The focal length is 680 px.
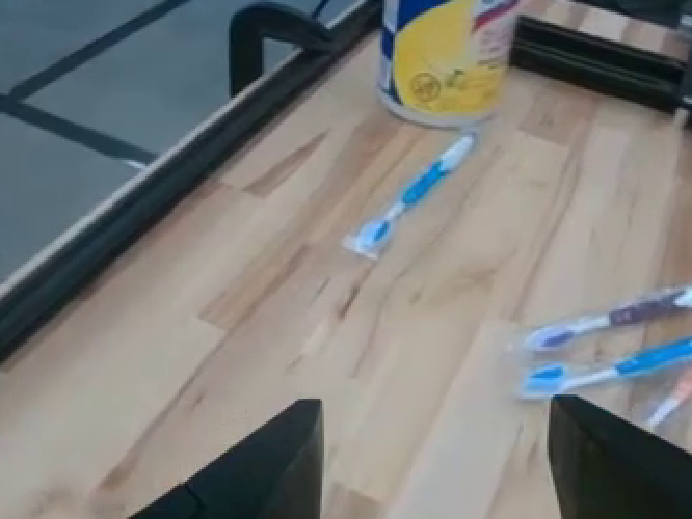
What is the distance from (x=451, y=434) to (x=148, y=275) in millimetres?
213

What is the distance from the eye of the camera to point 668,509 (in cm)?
6.8

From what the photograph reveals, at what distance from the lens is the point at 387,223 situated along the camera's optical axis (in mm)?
462

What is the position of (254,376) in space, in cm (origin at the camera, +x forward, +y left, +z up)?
(37.8, 5.1, -6.6)

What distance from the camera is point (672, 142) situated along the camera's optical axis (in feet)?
1.891

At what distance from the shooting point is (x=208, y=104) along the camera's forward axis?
214.4cm

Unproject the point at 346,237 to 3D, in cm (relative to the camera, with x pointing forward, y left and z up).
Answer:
(46.4, -0.1, 1.5)

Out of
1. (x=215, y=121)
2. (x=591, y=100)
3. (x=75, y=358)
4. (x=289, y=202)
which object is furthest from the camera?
(x=591, y=100)

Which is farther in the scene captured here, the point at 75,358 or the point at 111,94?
the point at 111,94

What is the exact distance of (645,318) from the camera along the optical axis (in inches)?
16.58

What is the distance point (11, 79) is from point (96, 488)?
2193mm

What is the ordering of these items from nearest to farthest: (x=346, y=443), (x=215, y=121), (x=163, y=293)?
(x=346, y=443) < (x=163, y=293) < (x=215, y=121)

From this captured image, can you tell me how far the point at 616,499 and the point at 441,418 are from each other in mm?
291

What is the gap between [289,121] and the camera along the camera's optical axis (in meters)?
0.564

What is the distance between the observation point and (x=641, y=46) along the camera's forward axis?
0.702 m

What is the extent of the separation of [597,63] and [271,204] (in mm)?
358

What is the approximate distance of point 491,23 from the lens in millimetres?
500

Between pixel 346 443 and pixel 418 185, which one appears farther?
pixel 418 185

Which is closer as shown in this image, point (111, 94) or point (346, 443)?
point (346, 443)

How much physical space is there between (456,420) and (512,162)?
0.253m

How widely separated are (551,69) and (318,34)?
0.224 meters

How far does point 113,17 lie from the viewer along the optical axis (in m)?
2.523

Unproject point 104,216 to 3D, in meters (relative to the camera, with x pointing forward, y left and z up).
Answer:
(0.440, 0.153, 0.027)
